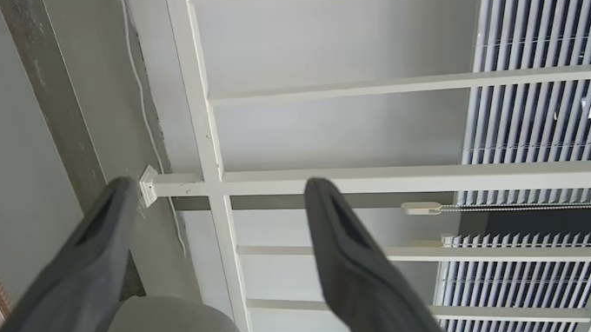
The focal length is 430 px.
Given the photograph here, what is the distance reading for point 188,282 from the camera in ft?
3.931

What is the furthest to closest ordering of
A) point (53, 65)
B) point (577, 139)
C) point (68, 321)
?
point (577, 139)
point (53, 65)
point (68, 321)

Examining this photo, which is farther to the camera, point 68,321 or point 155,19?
point 155,19

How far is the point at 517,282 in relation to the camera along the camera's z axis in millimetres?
1100

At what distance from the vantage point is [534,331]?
1.175 m

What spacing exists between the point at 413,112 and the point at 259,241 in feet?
1.764

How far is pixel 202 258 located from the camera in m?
1.282

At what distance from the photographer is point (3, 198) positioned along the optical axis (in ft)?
1.828

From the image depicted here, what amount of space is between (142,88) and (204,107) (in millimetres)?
227

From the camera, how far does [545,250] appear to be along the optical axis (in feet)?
3.445

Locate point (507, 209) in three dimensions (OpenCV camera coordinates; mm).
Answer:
(454, 96, 1028)

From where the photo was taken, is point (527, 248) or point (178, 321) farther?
point (527, 248)

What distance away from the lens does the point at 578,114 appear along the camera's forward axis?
2.911 feet

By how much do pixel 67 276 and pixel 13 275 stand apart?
0.649 m

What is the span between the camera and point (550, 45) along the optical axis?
0.778 m

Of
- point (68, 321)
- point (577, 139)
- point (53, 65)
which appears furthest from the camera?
point (577, 139)

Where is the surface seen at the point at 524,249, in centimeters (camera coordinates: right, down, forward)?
(49.9, 18.7, 105.1)

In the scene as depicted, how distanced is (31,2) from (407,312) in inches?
27.03

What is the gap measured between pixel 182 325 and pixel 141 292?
10.52 inches

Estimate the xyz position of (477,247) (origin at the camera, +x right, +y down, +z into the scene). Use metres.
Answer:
(0.401, 0.183, 1.051)

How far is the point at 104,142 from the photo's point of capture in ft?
2.409

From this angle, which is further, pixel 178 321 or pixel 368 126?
pixel 368 126

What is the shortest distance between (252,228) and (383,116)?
1.520 feet
